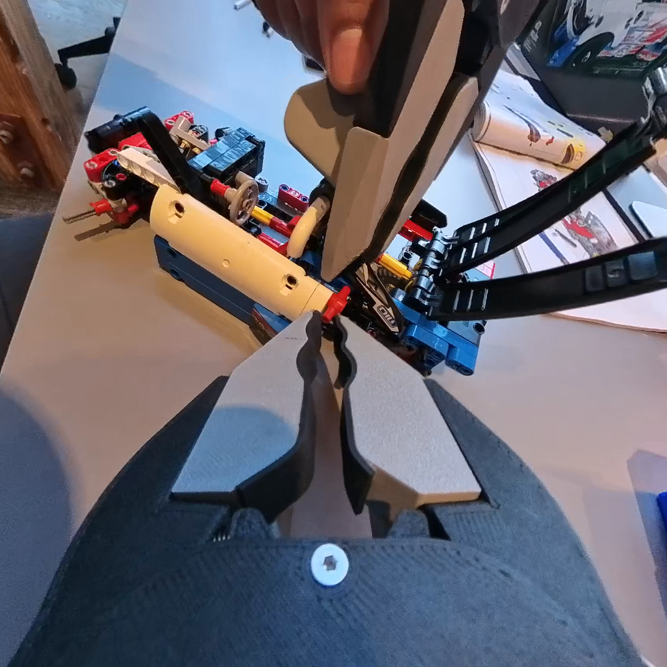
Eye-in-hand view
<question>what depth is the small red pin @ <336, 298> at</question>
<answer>5.9 in.</answer>
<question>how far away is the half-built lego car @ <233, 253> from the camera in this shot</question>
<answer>5.9 in.</answer>
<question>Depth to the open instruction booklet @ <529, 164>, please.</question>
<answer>16.0 in.</answer>
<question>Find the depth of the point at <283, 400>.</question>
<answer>3.4 in.</answer>
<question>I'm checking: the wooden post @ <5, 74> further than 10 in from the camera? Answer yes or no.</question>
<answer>Yes.</answer>
